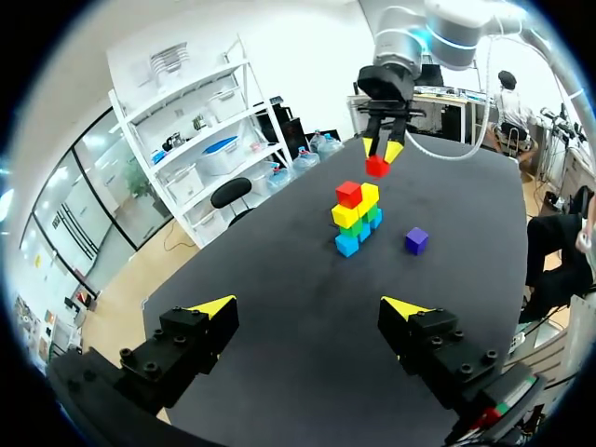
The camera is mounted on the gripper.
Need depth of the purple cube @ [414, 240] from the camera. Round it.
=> 0.29 m.
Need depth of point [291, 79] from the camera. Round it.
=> 1.95 m.
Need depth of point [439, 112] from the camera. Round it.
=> 2.11 m.
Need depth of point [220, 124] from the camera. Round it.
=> 1.27 m.
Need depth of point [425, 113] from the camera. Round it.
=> 0.23 m.
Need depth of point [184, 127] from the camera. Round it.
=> 1.36 m.
